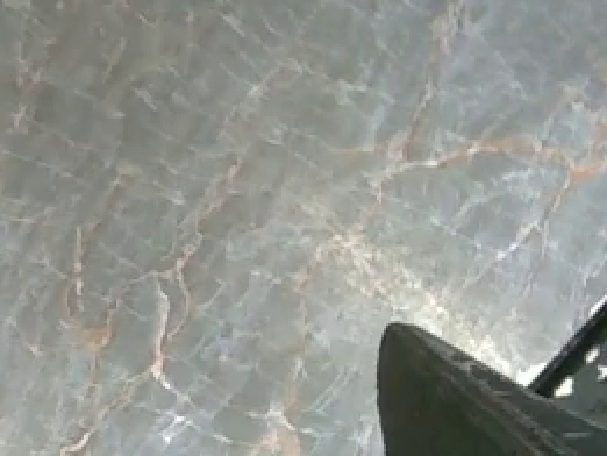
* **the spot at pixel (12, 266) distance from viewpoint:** 15.4 in
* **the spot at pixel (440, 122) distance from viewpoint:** 16.7 in
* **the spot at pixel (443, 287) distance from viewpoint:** 16.4 in
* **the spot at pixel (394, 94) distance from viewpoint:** 16.7 in
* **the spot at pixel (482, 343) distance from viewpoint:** 16.4 in
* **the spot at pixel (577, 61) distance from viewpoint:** 17.2 in
